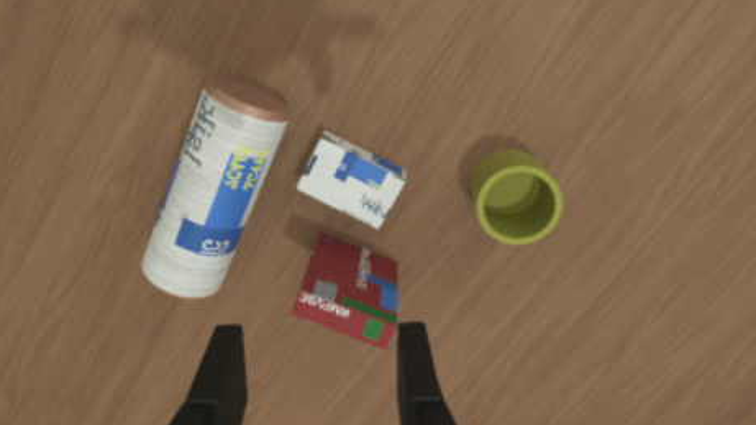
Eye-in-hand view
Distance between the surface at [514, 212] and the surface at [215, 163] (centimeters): 19
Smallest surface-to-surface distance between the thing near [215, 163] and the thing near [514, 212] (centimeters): 12
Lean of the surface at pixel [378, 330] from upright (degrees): 88
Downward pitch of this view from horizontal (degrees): 69
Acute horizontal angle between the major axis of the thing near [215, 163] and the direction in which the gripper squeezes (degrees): 66
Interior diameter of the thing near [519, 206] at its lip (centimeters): 4
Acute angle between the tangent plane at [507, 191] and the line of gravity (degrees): 90
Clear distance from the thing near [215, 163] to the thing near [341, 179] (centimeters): 2
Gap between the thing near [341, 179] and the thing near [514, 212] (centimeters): 4
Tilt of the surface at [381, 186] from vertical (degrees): 90
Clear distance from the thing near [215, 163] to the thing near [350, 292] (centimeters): 5
